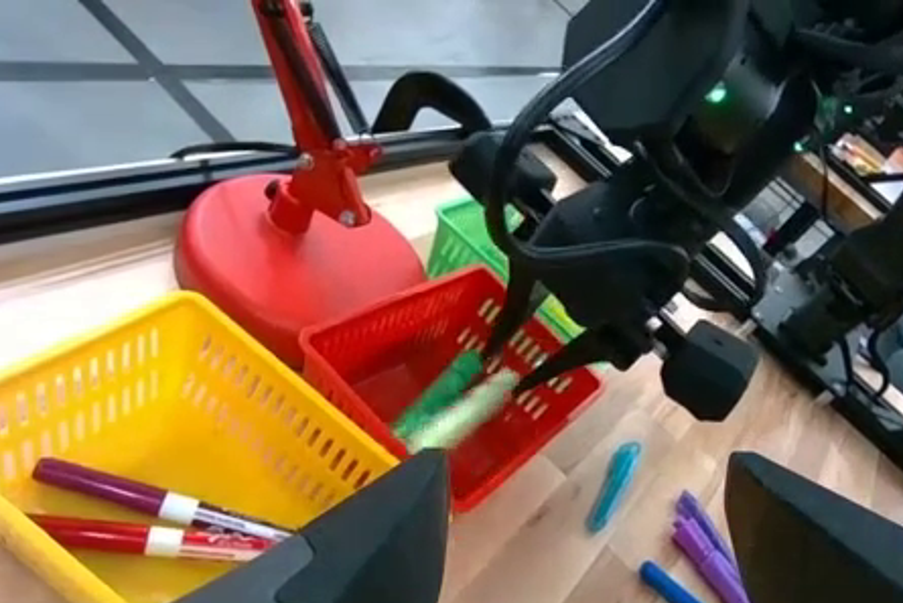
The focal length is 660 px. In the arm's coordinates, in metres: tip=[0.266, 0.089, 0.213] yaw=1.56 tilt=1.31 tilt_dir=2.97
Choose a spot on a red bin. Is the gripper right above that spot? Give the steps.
Red bin: pixel (435, 382)
Going straight down, the gripper lands: below the picture
Gap right in the picture ~ 0.021 m
Gap up in the picture ~ 0.229 m
Picture right, in the arm's axes = (cos(yaw), sin(yaw)) = (cos(1.56), sin(1.56)) = (0.011, 1.000)
Picture up, in the arm's axes = (-sin(yaw), cos(yaw)) = (-1.000, 0.011)
Move = gap right * picture right + gap up * picture up = 0.021 * (0.011, 1.000) + 0.229 * (-1.000, 0.011) = (-0.229, 0.024) m
Target = tip + move = (0.266, 0.089) + (-0.229, 0.024) = (0.037, 0.113) m
Length of the move = sqrt((-0.229)**2 + 0.024**2) = 0.230 m
Lined up (within 0.02 m)? 0.230 >= 0.02, so no
